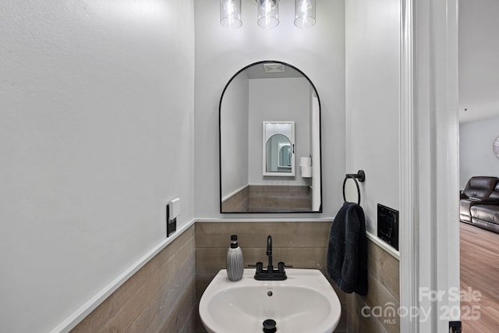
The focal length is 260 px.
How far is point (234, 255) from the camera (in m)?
1.31
